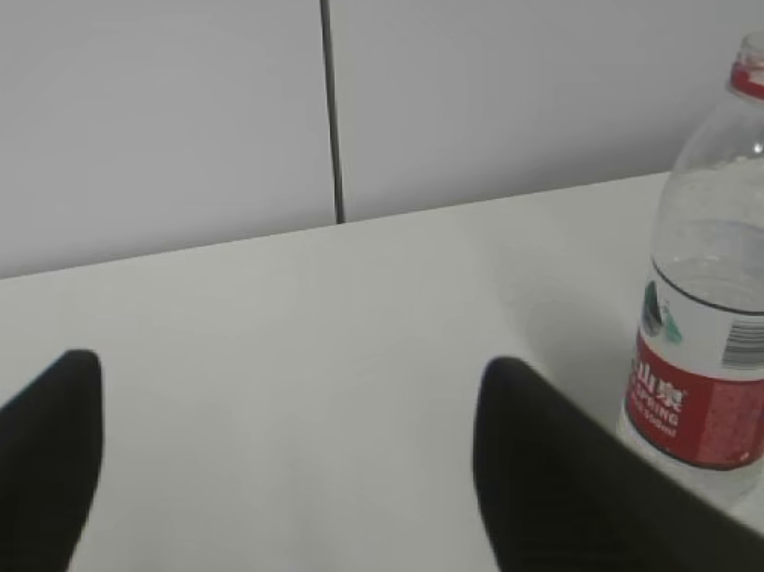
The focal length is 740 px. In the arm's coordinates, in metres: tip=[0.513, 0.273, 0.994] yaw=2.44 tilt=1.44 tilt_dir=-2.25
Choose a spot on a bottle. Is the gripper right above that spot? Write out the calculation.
Bottle: at (707, 322)
Going straight down, the gripper lands: below the image
Error right in the image ≈ 0.147 m
Error up in the image ≈ 0.145 m
Image right, in the arm's axes = (cos(yaw), sin(yaw)) = (cos(2.44), sin(2.44)) = (-0.764, 0.645)
Image up, in the arm's axes = (-sin(yaw), cos(yaw)) = (-0.645, -0.764)
Move = error right × image right + error up × image up = 0.147 × (-0.764, 0.645) + 0.145 × (-0.645, -0.764) = (-0.206, -0.016) m
Goal = tip + move = (0.513, 0.273) + (-0.206, -0.016) = (0.307, 0.257) m
Length of the move = √((-0.206)² + (-0.016)²) = 0.207 m
Lined up (within 0.02 m)? 0.207 ≥ 0.02, so no
